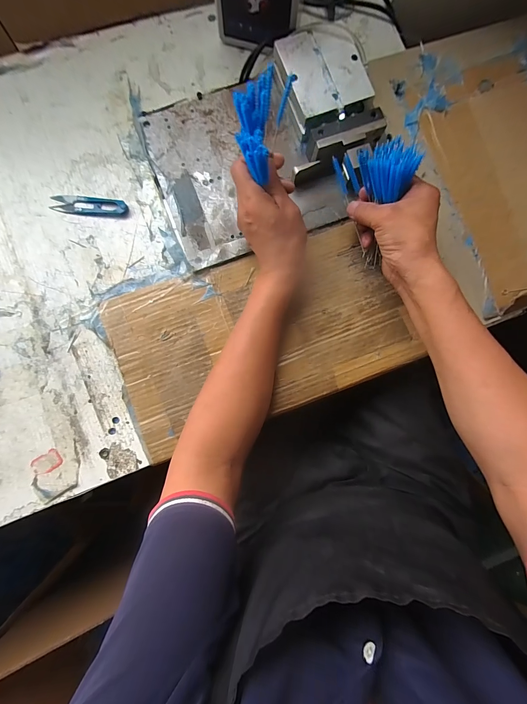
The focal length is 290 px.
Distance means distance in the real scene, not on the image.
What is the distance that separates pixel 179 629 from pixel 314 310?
33.4cm

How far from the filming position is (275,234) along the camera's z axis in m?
0.31

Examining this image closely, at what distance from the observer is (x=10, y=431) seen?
1.224ft

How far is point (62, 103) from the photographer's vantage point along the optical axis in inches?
16.21

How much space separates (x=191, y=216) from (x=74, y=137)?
20.4cm

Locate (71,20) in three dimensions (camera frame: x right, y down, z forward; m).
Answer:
(-0.275, -0.474, 0.419)

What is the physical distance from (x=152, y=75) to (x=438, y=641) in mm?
673

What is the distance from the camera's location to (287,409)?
38.4cm

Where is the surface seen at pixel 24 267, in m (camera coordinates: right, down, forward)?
(-0.319, -0.113, 0.390)

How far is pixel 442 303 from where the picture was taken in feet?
0.98

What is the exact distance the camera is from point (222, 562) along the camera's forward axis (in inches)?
9.46

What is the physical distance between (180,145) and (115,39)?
193 mm

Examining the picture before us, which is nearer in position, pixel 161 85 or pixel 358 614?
pixel 358 614

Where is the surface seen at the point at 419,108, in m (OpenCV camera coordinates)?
(0.222, -0.346, 0.416)

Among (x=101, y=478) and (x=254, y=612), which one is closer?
(x=254, y=612)

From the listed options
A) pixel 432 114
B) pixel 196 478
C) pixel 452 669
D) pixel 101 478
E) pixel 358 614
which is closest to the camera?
pixel 452 669

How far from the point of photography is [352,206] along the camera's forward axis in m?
0.36

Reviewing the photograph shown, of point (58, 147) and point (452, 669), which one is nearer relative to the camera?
point (452, 669)

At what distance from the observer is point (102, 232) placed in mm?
398

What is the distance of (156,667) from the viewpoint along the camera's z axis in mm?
177

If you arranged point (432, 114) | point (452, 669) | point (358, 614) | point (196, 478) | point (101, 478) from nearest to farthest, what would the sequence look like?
point (452, 669) < point (358, 614) < point (196, 478) < point (101, 478) < point (432, 114)

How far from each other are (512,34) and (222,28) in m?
0.44

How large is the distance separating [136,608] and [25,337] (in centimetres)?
34.6
